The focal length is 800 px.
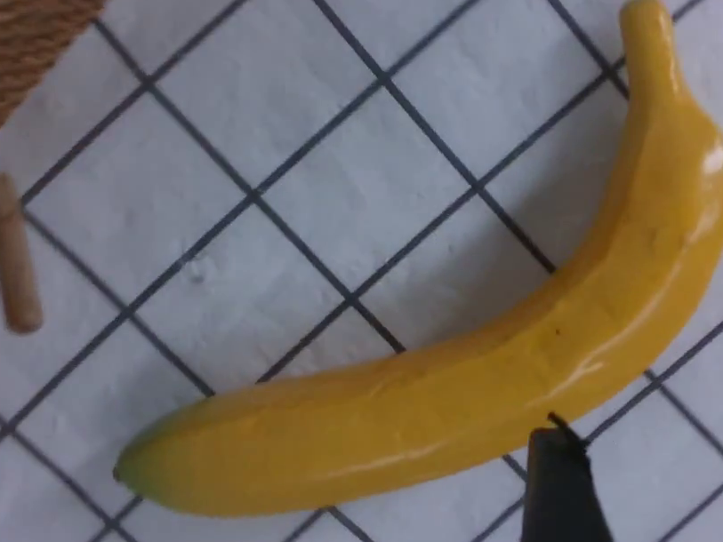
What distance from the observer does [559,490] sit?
0.096 m

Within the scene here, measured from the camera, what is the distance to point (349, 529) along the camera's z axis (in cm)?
24.5

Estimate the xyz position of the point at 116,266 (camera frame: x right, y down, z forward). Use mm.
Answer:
(-70, -1, 238)

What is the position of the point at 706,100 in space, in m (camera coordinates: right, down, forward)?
(0.099, -0.049, 0.227)

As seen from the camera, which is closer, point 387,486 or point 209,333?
point 387,486

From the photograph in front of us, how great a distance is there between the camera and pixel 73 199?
0.237m

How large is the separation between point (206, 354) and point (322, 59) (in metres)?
0.092

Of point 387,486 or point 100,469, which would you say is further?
point 100,469

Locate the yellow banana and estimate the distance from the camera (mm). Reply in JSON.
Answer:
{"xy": [468, 385], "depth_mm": 197}

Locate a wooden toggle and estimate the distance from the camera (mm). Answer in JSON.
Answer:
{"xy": [12, 254], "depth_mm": 233}

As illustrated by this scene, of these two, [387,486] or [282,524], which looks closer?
[387,486]

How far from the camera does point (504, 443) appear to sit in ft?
0.653

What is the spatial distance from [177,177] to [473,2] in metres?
0.098

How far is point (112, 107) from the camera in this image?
0.233 m

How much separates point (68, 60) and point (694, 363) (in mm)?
201

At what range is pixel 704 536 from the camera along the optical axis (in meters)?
0.242

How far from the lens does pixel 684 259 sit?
7.55 inches

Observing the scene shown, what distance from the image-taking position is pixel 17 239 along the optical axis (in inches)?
9.19

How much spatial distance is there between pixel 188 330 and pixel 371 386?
66 mm
